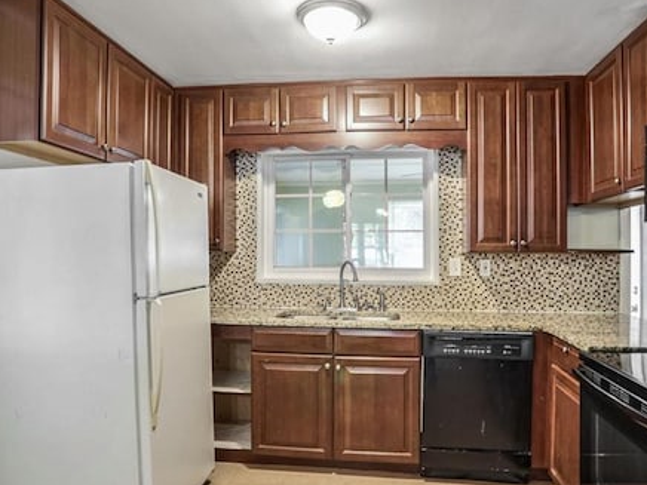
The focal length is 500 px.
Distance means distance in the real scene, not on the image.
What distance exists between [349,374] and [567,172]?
179 centimetres

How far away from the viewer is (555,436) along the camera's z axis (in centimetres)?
262

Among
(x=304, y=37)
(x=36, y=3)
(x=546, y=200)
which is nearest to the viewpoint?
(x=36, y=3)

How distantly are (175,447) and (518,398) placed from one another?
180cm

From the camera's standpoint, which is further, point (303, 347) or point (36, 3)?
point (303, 347)

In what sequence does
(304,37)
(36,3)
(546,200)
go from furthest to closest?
1. (546,200)
2. (304,37)
3. (36,3)

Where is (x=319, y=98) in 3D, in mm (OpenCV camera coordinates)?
(-22, -918, 3200)

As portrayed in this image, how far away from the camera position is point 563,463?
99.8 inches

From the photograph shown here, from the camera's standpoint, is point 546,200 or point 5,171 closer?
point 5,171

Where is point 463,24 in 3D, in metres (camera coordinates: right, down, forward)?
(0.66, -1.03, 2.35)

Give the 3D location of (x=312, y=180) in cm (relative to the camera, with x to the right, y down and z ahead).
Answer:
(-8, -45, 362)

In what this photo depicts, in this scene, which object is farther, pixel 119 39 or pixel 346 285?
pixel 346 285

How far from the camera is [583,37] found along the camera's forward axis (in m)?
2.48

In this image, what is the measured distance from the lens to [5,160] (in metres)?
2.26

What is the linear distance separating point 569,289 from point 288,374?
6.28ft

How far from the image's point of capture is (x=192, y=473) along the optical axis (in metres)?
2.48

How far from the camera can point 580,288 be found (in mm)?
3296

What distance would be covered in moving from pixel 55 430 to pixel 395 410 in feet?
5.53

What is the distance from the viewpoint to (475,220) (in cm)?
314

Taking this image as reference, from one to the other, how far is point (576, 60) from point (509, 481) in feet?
7.78

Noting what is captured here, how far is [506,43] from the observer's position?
2576 mm

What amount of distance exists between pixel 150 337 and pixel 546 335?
6.68ft

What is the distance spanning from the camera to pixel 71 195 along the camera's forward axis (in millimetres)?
2067
